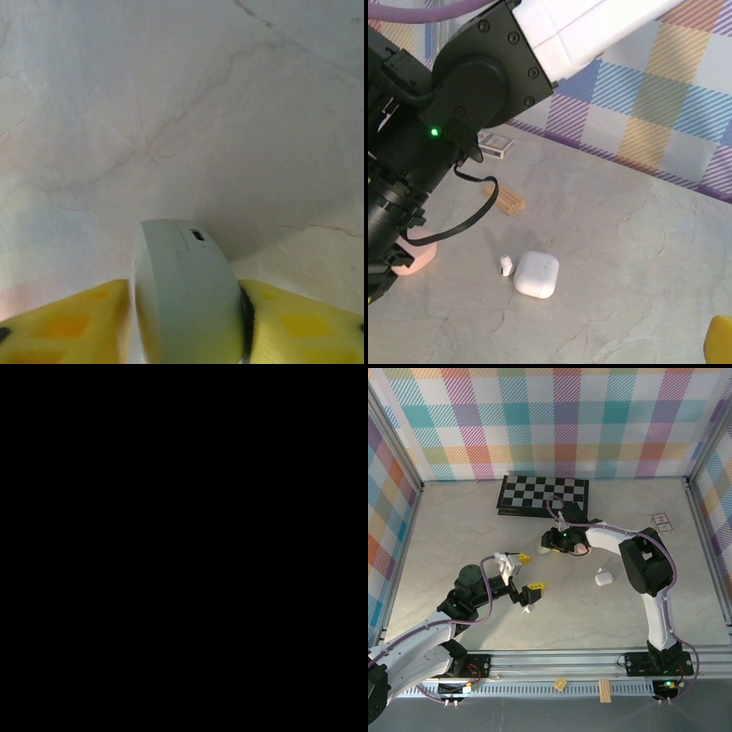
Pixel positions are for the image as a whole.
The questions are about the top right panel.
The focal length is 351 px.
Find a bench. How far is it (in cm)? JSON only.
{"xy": [629, 257], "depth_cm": 44.9}
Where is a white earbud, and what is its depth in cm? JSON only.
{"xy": [507, 266], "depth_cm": 38.0}
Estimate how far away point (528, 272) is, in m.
0.37
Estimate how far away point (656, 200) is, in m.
0.59
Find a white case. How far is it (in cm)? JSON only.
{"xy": [536, 276], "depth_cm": 36.5}
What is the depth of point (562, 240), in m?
0.46
